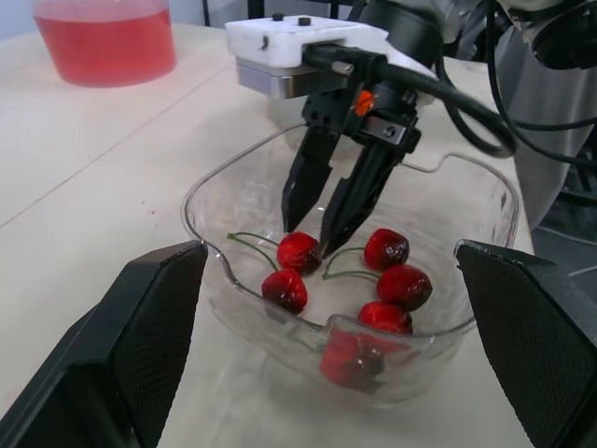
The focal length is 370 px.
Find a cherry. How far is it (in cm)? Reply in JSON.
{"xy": [386, 249], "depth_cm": 24.9}
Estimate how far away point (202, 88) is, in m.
0.497
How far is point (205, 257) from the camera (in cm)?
9.9
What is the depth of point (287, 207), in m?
0.253
